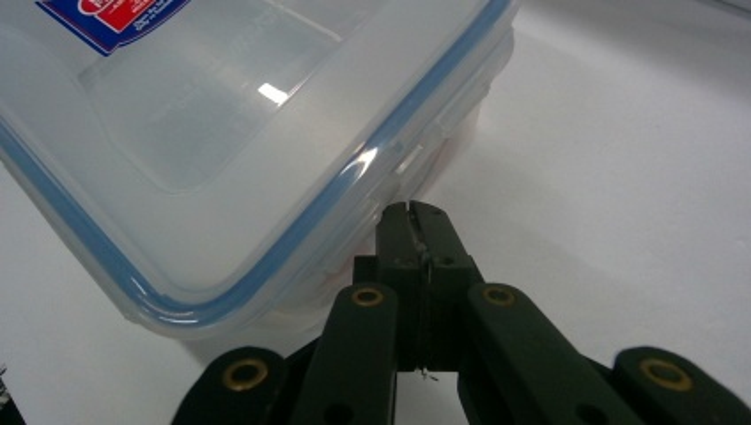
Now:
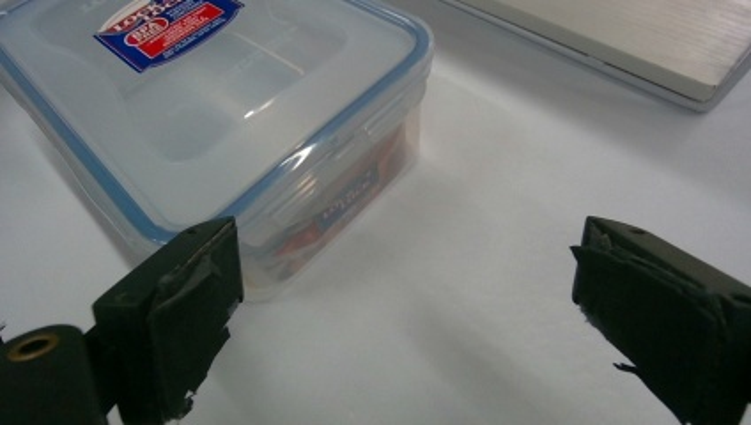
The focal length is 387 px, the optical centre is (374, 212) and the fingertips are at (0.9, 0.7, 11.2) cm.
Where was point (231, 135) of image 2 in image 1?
[248, 142]
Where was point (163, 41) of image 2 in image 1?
[132, 5]
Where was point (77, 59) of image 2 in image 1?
[17, 38]
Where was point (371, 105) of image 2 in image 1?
[441, 84]
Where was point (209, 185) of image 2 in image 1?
[229, 221]
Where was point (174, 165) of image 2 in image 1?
[175, 193]
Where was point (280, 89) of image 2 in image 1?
[310, 67]
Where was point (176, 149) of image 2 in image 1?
[174, 168]
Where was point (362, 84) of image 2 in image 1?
[424, 52]
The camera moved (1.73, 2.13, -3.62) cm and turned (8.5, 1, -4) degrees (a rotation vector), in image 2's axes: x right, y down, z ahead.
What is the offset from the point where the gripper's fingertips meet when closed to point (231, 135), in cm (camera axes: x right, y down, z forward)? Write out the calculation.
Same point in image 1: (248, 142)
Lens distortion: small
Without the rotation = (248, 142) rotated by (-8.5, -1, 4) degrees = (246, 191)
Disparity in y = 191 - 135 = 56 px
Pixels from centre = 191 - 212 = -21 px
Depth = (focal length × move down - pixels from centre × move ahead) / disparity = (387 × 2.13 - (-21) × (-3.62)) / 56 = (824.31 - 76.02) / 56 = 748.29 / 56 = 13.4 cm
Right of the camera = (x - centre x) × depth / focal length = (231 - 374) × 13.4 / 387 = -5.0 cm
Down from the camera = (y - centre y) × depth / focal length = (135 - 212) × 13.4 / 387 = -2.7 cm
Offset = (right, down, depth) - fingertips = (-5.0, -2.7, 13.4) - (0.9, 0.7, 11.2) = (-5.9, -3.4, 2.2) cm
Is that point where the fingertips would close? no
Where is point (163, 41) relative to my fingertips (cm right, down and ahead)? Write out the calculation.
Same point in image 1: (132, 5)
Lens distortion: small
Without the rotation = (132, 5) rotated by (-8.5, -1, 4) degrees = (151, 57)
Disparity in y = 57 - 41 = 16 px
Pixels from centre = 57 - 212 = -155 px
Depth = (focal length × move down - pixels from centre × move ahead) / disparity = (387 × 2.13 - (-155) × (-3.62)) / 16 = (824.31 - 561.1) / 16 = 263.21 / 16 = 16.5 cm
Right of the camera ≈ -9.2 cm
Down from the camera ≈ -7.3 cm
Offset = (right, down, depth) - fingertips = (-9.2, -7.3, 16.5) - (0.9, 0.7, 11.2) = (-10.1, -8.0, 5.3) cm
Is that point where the fingertips would close? no
